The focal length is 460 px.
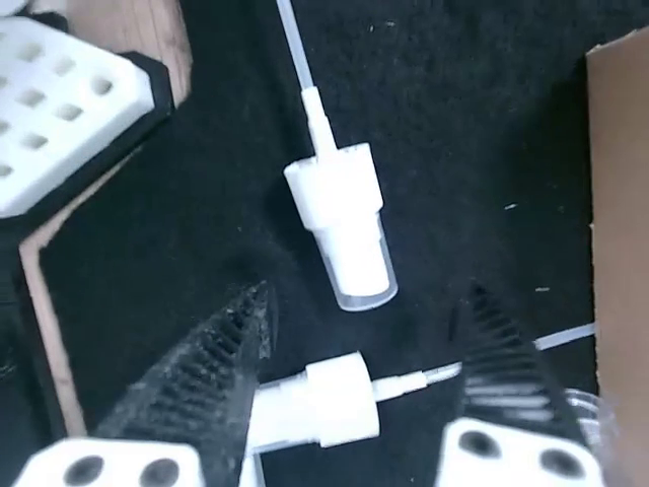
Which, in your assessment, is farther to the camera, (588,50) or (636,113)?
(588,50)

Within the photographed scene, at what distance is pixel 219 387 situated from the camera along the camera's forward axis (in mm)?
96

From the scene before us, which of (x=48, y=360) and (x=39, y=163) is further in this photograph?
(x=48, y=360)

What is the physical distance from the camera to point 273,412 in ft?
0.392

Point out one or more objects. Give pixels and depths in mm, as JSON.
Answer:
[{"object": "box wall", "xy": [619, 203], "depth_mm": 125}]

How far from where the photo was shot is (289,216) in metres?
0.135

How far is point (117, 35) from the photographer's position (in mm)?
125

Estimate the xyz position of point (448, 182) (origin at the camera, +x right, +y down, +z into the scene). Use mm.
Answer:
(39, -17, 136)

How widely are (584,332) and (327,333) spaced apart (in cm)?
8.2

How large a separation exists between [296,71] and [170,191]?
4.9 cm

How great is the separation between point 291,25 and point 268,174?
0.134 ft

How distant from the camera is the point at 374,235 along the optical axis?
0.395 ft

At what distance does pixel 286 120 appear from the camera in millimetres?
131

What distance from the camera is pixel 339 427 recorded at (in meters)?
0.118

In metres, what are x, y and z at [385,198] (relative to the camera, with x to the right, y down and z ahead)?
(0.020, -0.012, 0.135)

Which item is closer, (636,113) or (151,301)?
(636,113)

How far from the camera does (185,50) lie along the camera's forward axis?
0.415 feet

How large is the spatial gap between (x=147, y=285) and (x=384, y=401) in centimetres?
8.1
